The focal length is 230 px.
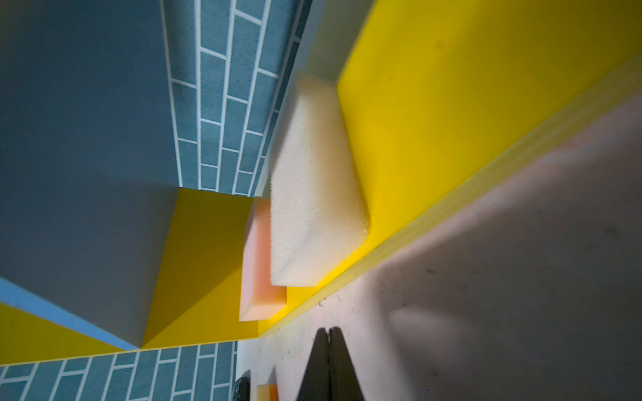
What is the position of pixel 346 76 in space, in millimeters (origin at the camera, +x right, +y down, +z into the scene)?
(12, -74, 135)

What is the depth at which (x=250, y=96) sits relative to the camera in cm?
40.5

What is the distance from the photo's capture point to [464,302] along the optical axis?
0.228ft

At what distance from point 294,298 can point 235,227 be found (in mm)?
206

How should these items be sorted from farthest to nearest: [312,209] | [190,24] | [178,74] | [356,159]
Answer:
1. [178,74]
2. [190,24]
3. [356,159]
4. [312,209]

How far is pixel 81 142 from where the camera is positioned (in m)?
0.12

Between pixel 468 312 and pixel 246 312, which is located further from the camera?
pixel 246 312

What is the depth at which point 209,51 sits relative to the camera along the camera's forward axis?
339 millimetres

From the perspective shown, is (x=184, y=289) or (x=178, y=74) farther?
(x=178, y=74)

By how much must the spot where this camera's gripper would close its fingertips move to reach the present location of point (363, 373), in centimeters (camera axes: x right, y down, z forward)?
(1.9, 2.3, 1.5)

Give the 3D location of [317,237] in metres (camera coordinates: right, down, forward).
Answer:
(-0.004, 0.011, 0.094)

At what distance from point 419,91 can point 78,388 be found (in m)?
0.76

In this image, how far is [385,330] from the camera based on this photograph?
99 millimetres

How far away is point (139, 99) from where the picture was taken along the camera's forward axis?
18.6cm

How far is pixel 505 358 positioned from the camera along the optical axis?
2.31 inches

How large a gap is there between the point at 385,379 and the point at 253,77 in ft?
1.38

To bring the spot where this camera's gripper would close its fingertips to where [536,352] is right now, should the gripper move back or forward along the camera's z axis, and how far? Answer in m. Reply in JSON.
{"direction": "back", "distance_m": 0.041}

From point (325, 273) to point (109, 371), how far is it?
0.67 meters

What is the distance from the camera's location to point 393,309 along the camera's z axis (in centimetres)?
9.6

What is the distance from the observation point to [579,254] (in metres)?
0.05

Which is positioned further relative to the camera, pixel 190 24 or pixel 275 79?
pixel 275 79

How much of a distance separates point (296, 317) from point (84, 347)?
210 millimetres

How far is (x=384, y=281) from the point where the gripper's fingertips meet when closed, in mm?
35

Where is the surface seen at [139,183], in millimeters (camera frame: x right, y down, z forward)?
(-160, -21, 193)

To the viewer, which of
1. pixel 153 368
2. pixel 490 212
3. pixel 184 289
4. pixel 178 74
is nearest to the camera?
pixel 490 212

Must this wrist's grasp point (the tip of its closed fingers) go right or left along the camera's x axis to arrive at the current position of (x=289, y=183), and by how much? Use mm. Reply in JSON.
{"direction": "left", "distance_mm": 19}

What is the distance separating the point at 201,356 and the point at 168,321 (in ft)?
1.34
